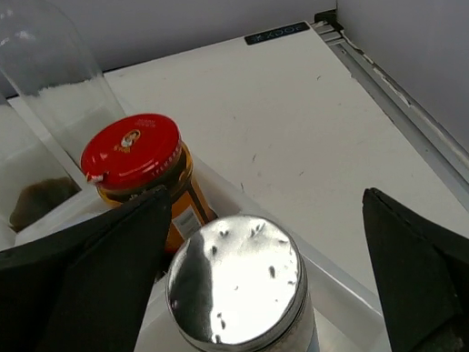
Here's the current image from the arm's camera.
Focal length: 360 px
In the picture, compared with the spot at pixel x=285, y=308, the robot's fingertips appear higher.
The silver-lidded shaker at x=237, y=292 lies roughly 40 millimetres from the fingertips.
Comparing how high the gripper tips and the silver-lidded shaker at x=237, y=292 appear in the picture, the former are higher.
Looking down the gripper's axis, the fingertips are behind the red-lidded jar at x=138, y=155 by 60 millimetres.
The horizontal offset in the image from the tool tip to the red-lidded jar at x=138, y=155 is 84 millimetres to the left.
